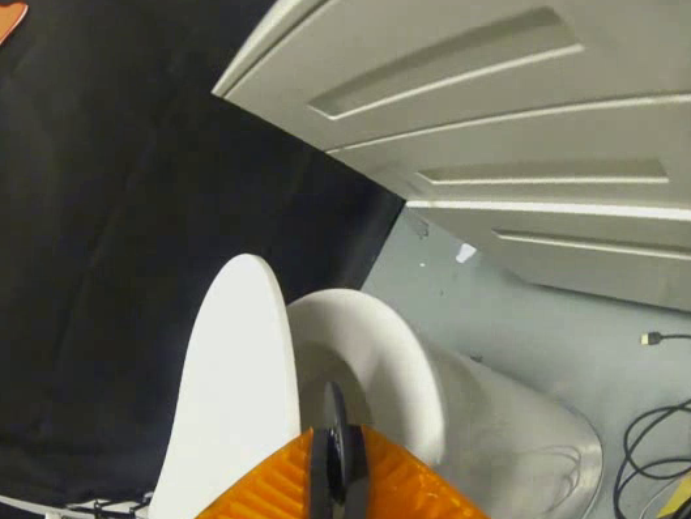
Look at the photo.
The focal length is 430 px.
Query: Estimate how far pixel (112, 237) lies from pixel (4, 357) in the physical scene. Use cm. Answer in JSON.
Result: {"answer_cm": 44.4}
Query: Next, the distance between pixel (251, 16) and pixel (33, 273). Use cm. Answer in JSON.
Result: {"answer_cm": 81.8}
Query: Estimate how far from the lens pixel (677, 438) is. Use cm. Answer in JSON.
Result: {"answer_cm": 29.4}
